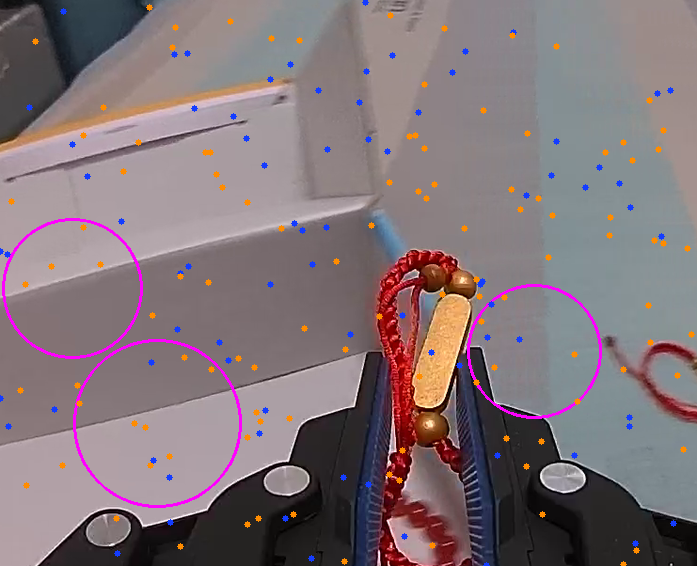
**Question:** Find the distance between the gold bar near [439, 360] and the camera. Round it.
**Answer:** 12 cm

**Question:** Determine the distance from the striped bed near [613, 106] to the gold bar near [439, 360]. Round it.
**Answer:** 64 cm

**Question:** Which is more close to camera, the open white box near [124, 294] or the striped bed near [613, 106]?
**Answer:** the open white box

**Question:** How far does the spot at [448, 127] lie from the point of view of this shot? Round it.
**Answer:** 62 cm

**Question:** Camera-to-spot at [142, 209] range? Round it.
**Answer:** 51 cm

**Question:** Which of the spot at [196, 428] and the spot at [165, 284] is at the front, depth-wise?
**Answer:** the spot at [165, 284]

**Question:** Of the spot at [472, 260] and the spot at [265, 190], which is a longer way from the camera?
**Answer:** the spot at [265, 190]

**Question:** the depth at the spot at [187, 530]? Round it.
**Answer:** 8 cm

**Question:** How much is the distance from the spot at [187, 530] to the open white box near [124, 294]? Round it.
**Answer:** 25 cm

